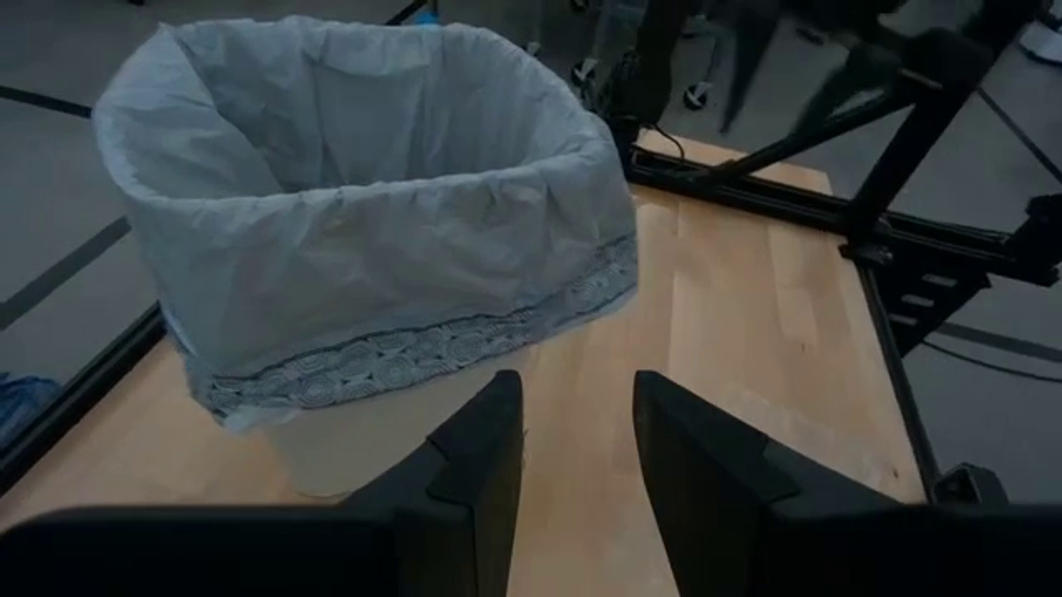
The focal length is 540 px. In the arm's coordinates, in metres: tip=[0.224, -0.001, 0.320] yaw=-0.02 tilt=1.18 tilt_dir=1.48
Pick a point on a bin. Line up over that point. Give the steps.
Bin: pixel (407, 257)
Going straight down, the gripper lands: below the picture
Offset right in the picture ≈ -0.056 m
Offset up in the picture ≈ 0.121 m
Picture right, in the arm's axes = (cos(yaw), sin(yaw)) = (cos(-0.02), sin(-0.02)) = (1.000, -0.020)
Picture up, in the arm's axes = (-sin(yaw), cos(yaw)) = (0.020, 1.000)
Move = offset right × picture right + offset up × picture up = -0.056 × (1.000, -0.020) + 0.121 × (0.020, 1.000) = (-0.054, 0.122) m
Target = tip + move = (0.224, -0.001) + (-0.054, 0.122) = (0.170, 0.121) m
Distance to move = √((-0.054)² + 0.122²) = 0.133 m
Lined up to begin with (within 0.02 m)? 0.133 ≥ 0.02, so no
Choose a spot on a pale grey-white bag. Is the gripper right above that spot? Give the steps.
Pale grey-white bag: pixel (367, 216)
Going straight down, the gripper lands: below the picture
Offset right in the picture ≈ -0.071 m
Offset up in the picture ≈ 0.118 m
Picture right, in the arm's axes = (cos(yaw), sin(yaw)) = (cos(-0.02), sin(-0.02)) = (1.000, -0.020)
Picture up, in the arm's axes = (-sin(yaw), cos(yaw)) = (0.020, 1.000)
Move = offset right × picture right + offset up × picture up = -0.071 × (1.000, -0.020) + 0.118 × (0.020, 1.000) = (-0.069, 0.119) m
Target = tip + move = (0.224, -0.001) + (-0.069, 0.119) = (0.155, 0.118) m
Distance to move = √((-0.069)² + 0.119²) = 0.138 m
Lined up (within 0.02 m)? 0.138 ≥ 0.02, so no
